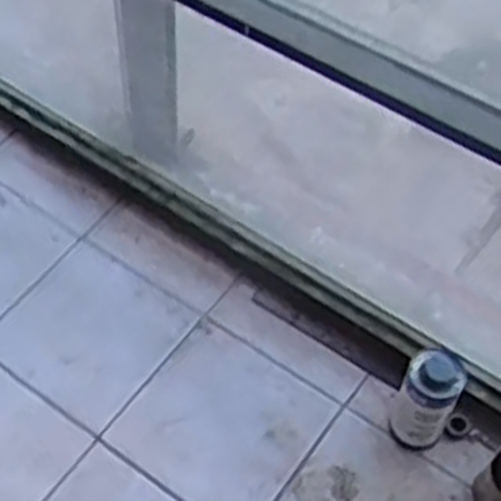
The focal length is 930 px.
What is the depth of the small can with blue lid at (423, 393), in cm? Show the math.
Edges: (446, 353), (402, 444)
Actual span ~ 15.8 cm
Span in the image = sqrt((446 - 402)**2 + (444 - 353)**2) = 101 px
Distance from the camera = focal length * actual span / span in the image = 930 * 15.8 / 101 = 145.5 cm
